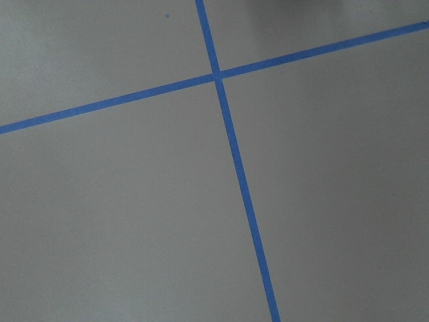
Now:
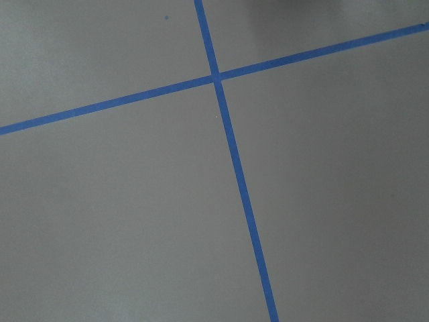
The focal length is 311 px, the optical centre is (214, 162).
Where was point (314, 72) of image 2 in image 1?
[315, 70]
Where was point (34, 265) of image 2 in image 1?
[35, 264]
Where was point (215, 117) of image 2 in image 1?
[216, 115]
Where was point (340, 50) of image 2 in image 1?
[341, 48]
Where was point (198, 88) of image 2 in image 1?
[199, 87]
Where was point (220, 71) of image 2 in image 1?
[220, 69]
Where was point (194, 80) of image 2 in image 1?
[194, 79]
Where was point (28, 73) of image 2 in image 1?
[28, 72]
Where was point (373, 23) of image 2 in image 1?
[374, 22]
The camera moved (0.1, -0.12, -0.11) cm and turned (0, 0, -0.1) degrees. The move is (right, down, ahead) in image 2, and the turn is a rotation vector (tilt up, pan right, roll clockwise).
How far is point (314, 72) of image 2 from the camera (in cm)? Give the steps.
Match in image 1: (315, 70)
Lens distortion: small
Corrected for the turn = (315, 70) rotated by (0, 0, 0.1) degrees = (315, 70)
Disparity in y = 70 − 72 = -2 px, too small to triangulate
Estimated depth ≈ 39.5 cm
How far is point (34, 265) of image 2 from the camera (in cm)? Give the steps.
Match in image 1: (35, 264)
Lens distortion: small
Corrected for the turn = (35, 264) rotated by (0, 0, 0.1) degrees = (35, 264)
Disparity in x = 35 − 34 = 1 px, too small to triangulate
Estimated depth ≈ 40.3 cm
